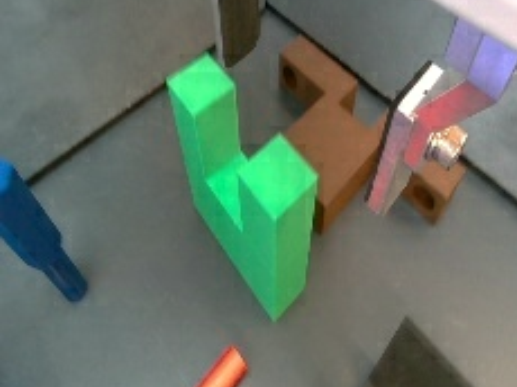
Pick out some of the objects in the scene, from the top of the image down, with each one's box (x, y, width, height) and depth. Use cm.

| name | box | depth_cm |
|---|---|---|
| brown plastic block | [279, 36, 105, 198] | 28.3 |
| green U-shaped block | [169, 54, 148, 266] | 17.8 |
| blue plastic peg | [0, 160, 88, 142] | 19.1 |
| brown plastic block | [402, 162, 63, 61] | 27.0 |

